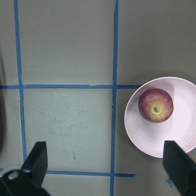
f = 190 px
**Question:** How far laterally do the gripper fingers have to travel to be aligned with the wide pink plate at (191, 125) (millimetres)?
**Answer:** 227 mm right.

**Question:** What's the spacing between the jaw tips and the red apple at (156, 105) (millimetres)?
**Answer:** 282 mm.

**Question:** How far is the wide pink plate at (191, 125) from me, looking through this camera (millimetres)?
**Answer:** 475 mm.

